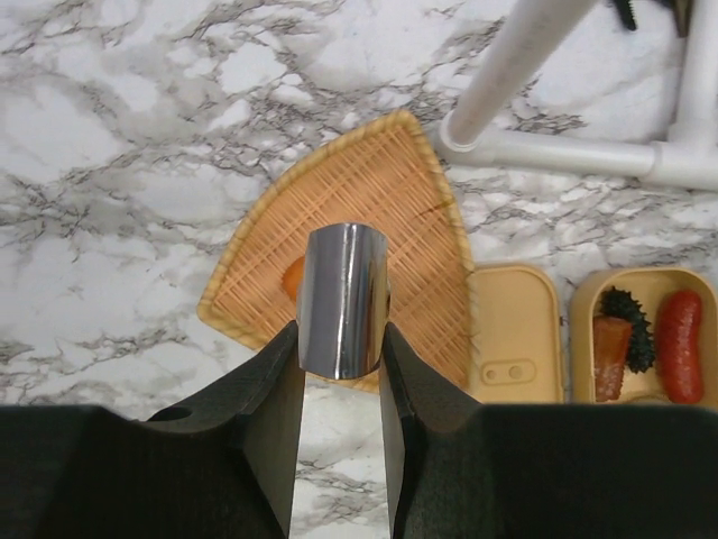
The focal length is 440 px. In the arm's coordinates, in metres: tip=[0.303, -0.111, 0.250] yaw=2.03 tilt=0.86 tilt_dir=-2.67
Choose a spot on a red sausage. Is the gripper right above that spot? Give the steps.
Red sausage: at (681, 338)
Spot straight below the gripper: (342, 330)
Gap right in the image ≈ 0.261 m
Gap up in the image ≈ -0.036 m
Image right, in the arm's axes = (cos(yaw), sin(yaw)) = (cos(2.03), sin(2.03)) = (-0.443, 0.896)
Image up, in the arm's axes = (-sin(yaw), cos(yaw)) = (-0.896, -0.443)
Move = gap right × image right + gap up × image up = 0.261 × (-0.443, 0.896) + (-0.036) × (-0.896, -0.443) = (-0.083, 0.250) m
Target = tip + move = (0.303, -0.111) + (-0.083, 0.250) = (0.220, 0.139) m
Length of the move = √((-0.083)² + 0.250²) = 0.263 m
Lined up (within 0.02 m)? 0.263 ≥ 0.02, so no
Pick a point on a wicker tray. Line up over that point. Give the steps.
Wicker tray: at (393, 202)
Spot straight below the gripper: (342, 330)
Gap right in the image ≈ 0.029 m
Gap up in the image ≈ 0.076 m
Image right, in the arm's axes = (cos(yaw), sin(yaw)) = (cos(2.03), sin(2.03)) = (-0.443, 0.896)
Image up, in the arm's axes = (-sin(yaw), cos(yaw)) = (-0.896, -0.443)
Move = gap right × image right + gap up × image up = 0.029 × (-0.443, 0.896) + 0.076 × (-0.896, -0.443) = (-0.081, -0.008) m
Target = tip + move = (0.303, -0.111) + (-0.081, -0.008) = (0.222, -0.119) m
Length of the move = √((-0.081)² + (-0.008)²) = 0.081 m
Lined up already (within 0.02 m)? 0.081 ≥ 0.02, so no
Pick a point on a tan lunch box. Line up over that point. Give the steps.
Tan lunch box: at (645, 282)
Spot straight below the gripper: (342, 330)
Gap right in the image ≈ 0.244 m
Gap up in the image ≈ 0.009 m
Image right, in the arm's axes = (cos(yaw), sin(yaw)) = (cos(2.03), sin(2.03)) = (-0.443, 0.896)
Image up, in the arm's axes = (-sin(yaw), cos(yaw)) = (-0.896, -0.443)
Move = gap right × image right + gap up × image up = 0.244 × (-0.443, 0.896) + 0.009 × (-0.896, -0.443) = (-0.116, 0.215) m
Target = tip + move = (0.303, -0.111) + (-0.116, 0.215) = (0.187, 0.104) m
Length of the move = √((-0.116)² + 0.215²) = 0.244 m
Lined up already (within 0.02 m)? 0.244 ≥ 0.02, so no
